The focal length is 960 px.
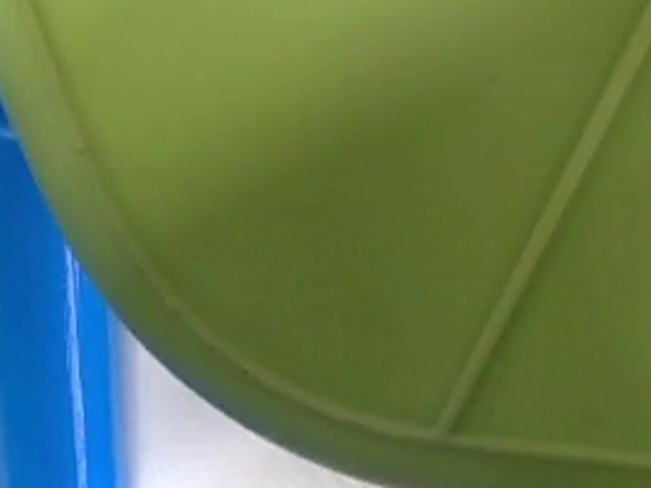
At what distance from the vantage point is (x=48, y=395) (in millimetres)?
213

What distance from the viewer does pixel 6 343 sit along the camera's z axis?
209 mm

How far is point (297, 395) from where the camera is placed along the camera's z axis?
0.351 feet

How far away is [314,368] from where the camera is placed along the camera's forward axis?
107mm

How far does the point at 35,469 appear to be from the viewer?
221mm

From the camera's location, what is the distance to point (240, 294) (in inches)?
4.22

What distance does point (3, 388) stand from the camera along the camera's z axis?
0.703ft

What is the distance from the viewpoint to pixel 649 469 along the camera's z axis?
0.10 metres

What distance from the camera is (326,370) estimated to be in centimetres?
10.7
